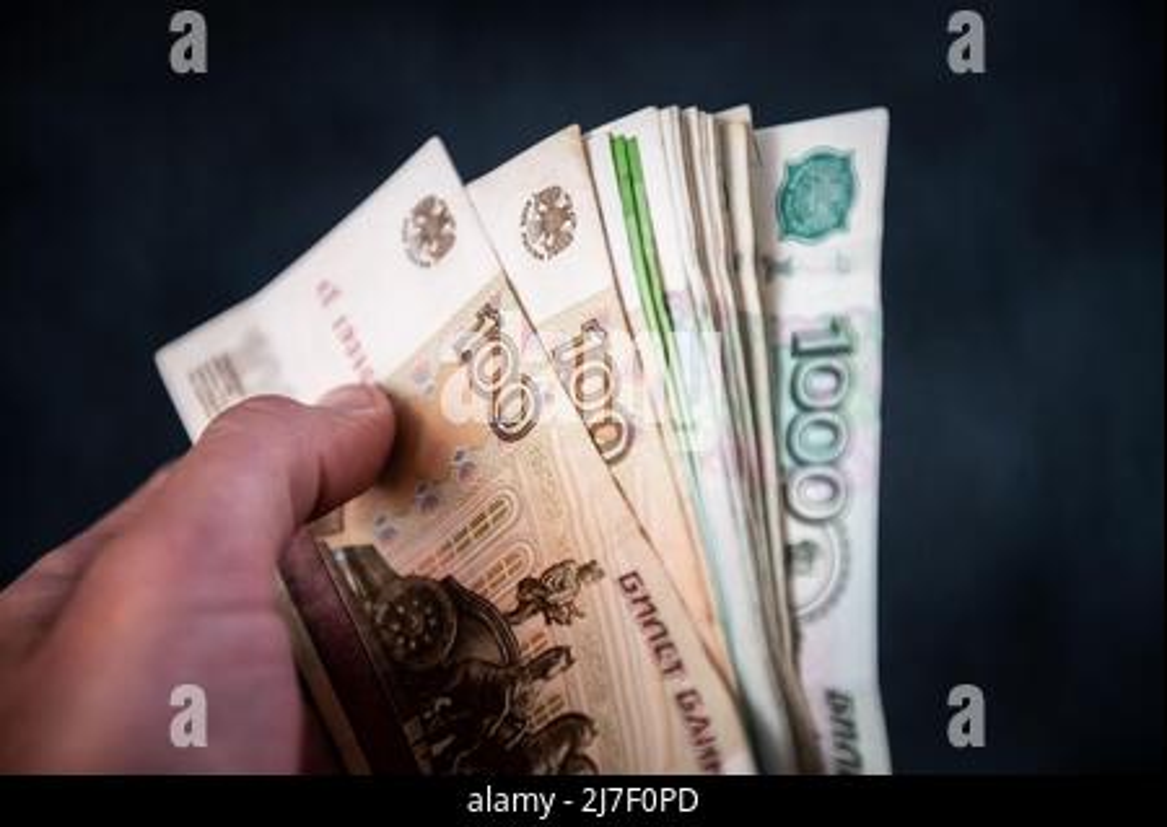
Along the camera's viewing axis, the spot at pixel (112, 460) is 396 millimetres out.
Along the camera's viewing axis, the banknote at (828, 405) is 313 millimetres out.
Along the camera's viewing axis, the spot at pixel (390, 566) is 318 millimetres out.
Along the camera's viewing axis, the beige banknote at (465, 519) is 309 millimetres out.
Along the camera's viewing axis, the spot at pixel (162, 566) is 253 millimetres out.
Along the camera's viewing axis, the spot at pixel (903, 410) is 348 millimetres out.
